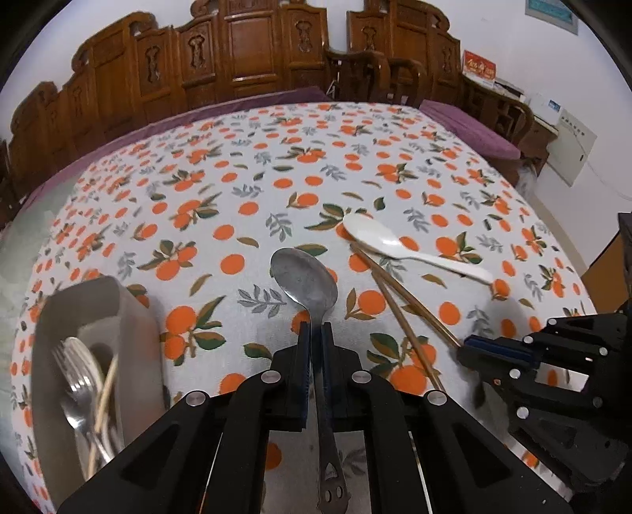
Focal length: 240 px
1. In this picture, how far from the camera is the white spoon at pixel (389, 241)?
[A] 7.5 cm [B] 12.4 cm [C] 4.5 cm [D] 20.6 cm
D
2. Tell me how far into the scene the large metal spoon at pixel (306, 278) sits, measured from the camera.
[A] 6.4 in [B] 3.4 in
A
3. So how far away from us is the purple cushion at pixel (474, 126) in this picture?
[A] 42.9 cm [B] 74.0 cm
B
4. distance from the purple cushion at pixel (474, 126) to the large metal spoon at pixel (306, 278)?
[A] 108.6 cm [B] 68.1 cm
A
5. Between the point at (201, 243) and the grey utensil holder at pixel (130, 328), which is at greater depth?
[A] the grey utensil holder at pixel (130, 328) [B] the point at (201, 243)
B
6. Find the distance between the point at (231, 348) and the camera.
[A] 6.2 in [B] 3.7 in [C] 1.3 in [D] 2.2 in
A
